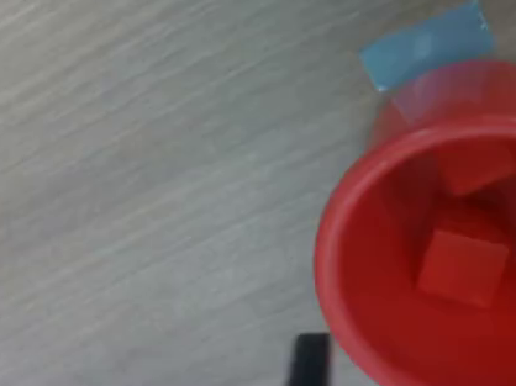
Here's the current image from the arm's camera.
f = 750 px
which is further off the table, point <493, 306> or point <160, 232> Point <493, 306>
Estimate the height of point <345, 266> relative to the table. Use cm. 6.9 centimetres
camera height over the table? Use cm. 24.6 centimetres
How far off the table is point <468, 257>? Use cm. 3.4 centimetres
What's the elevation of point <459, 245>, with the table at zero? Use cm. 3.3 centimetres
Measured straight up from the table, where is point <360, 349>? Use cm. 7.4 centimetres
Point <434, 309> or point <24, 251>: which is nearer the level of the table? Point <24, 251>
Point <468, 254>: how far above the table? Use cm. 3.4 centimetres
